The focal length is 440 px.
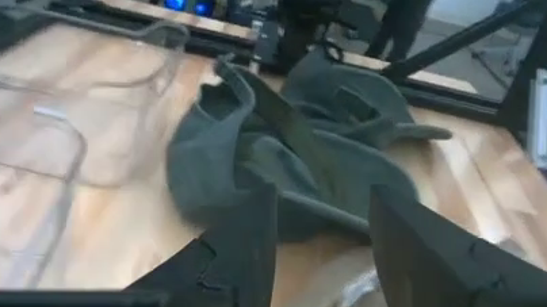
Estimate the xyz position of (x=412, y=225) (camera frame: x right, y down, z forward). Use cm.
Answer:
(2.6, 1.3, 8.1)

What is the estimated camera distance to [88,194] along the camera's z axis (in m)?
0.378

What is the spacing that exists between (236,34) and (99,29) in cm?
23.0

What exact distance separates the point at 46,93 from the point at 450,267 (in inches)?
20.43

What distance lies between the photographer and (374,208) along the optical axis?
3.97 inches

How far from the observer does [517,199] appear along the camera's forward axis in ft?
1.719

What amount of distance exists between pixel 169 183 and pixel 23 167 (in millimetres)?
132

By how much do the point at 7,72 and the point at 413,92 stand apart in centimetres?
56.9

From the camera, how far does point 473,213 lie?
478mm

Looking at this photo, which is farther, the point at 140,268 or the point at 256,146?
the point at 256,146

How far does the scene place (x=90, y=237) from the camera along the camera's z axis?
34.0 cm

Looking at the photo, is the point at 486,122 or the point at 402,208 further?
the point at 486,122

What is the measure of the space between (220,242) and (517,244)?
1.514 ft

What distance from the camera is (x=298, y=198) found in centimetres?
33.3

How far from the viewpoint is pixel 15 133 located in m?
0.425

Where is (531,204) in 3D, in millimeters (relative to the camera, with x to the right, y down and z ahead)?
(310, 62, 518)

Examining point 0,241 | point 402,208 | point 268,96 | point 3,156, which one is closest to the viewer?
point 402,208

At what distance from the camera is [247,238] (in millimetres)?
75

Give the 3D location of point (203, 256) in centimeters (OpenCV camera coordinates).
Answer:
(-1.1, 1.6, 6.9)

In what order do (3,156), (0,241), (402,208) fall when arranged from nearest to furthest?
(402,208), (0,241), (3,156)

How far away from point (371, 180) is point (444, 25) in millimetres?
4318

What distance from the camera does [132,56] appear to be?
626mm

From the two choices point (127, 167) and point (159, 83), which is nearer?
point (127, 167)
